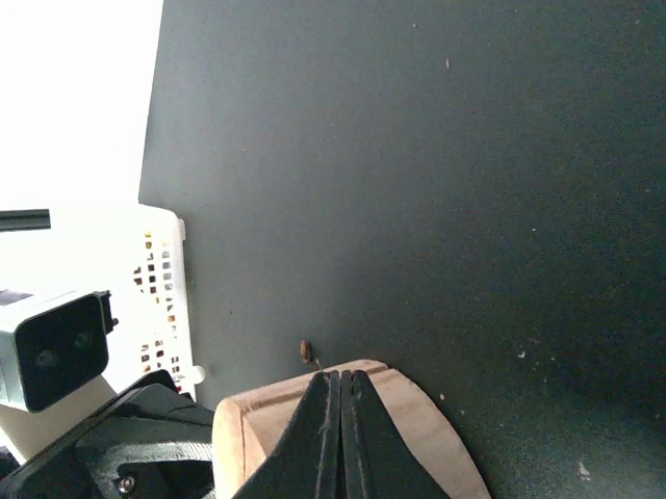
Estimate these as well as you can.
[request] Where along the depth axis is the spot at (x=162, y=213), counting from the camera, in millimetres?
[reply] 389
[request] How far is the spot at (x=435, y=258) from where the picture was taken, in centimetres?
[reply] 11
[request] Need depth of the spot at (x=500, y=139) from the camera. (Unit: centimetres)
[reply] 9
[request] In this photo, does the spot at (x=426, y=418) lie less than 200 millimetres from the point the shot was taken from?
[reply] Yes.
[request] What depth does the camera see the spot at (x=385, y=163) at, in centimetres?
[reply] 12
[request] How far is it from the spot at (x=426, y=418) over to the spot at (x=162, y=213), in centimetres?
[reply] 35
